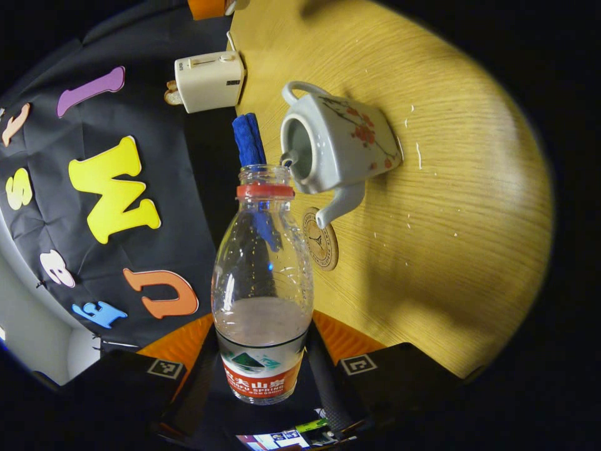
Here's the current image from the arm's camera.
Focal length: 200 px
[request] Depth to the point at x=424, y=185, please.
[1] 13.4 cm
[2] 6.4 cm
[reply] [1]
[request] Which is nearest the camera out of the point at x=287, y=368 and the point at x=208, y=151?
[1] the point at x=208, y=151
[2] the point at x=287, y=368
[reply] [2]
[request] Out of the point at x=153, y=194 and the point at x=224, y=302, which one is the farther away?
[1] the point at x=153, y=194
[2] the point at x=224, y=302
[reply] [1]
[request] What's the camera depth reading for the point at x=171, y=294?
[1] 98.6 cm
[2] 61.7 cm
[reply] [2]
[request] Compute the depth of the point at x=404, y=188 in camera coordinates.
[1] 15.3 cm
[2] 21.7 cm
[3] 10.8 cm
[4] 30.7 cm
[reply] [1]
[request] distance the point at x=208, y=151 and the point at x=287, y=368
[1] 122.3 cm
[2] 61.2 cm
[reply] [2]
